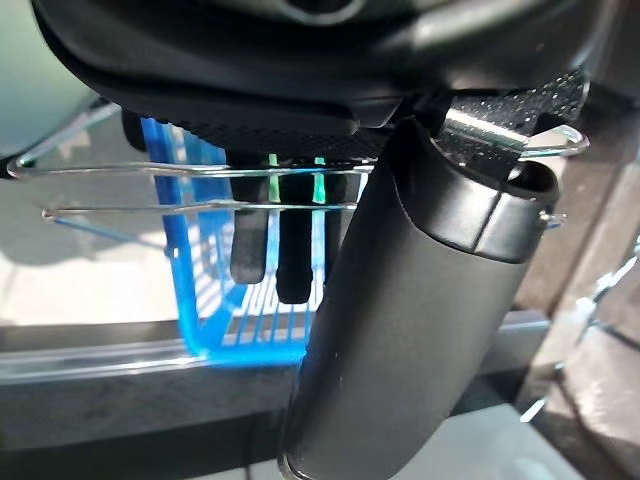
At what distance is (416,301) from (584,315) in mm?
1113

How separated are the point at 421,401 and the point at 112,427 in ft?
2.232

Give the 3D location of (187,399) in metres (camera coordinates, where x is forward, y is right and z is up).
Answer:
(0.581, -0.252, -0.294)

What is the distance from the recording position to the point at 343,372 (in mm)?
78

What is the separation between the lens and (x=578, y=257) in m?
0.823

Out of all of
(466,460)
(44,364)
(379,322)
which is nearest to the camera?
(379,322)

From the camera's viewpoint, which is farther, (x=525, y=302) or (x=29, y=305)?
(x=525, y=302)

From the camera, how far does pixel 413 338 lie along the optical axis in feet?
0.232

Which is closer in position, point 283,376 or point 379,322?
point 379,322

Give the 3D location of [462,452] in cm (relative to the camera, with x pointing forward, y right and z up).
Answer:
(77.5, 32.2, -52.0)

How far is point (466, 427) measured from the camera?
849 millimetres

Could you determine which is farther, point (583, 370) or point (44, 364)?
point (583, 370)

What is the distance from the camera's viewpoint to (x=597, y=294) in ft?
2.922

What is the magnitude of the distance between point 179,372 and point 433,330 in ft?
1.968

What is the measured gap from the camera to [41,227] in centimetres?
54.1

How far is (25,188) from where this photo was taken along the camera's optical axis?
51.6 cm

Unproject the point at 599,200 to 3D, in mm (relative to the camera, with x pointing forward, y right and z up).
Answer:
(785, 662, 86)

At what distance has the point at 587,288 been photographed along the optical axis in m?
0.860

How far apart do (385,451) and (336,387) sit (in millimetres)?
24

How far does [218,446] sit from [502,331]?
2.294 ft

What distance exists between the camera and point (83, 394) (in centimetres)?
51.5

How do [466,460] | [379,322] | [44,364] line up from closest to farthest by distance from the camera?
1. [379,322]
2. [44,364]
3. [466,460]

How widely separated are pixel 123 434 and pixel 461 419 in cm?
79.2
